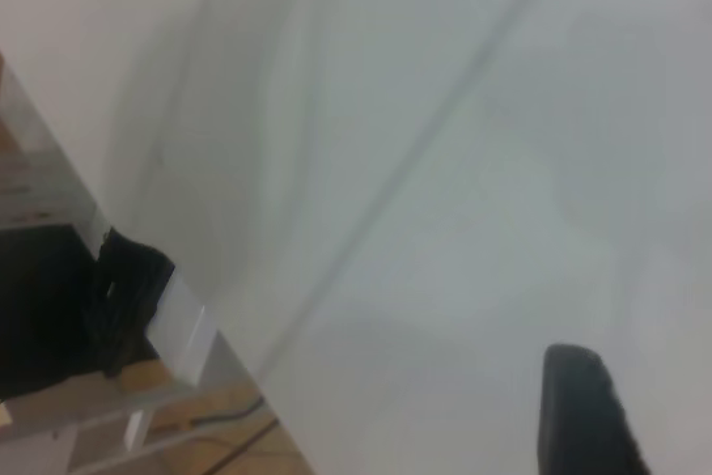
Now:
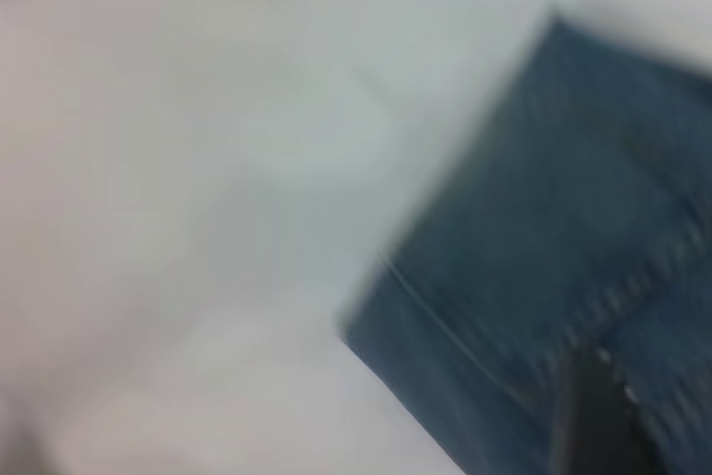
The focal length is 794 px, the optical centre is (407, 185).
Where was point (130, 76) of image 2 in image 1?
out of view
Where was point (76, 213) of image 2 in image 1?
out of view
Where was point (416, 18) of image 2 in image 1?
out of view
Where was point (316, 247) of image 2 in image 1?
out of view
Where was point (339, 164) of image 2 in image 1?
out of view
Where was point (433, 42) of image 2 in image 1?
out of view
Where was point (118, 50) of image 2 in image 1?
out of view
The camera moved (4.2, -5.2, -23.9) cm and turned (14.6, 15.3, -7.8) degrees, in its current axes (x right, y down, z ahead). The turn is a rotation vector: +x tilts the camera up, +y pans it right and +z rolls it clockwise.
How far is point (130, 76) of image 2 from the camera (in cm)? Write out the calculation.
Match in image 1: out of view, so can't triangulate
Depth by eye ≈ 58.0 cm
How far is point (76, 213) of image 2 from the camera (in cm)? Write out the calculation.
Match in image 1: out of view, so can't triangulate
Depth by eye ≈ 57.0 cm
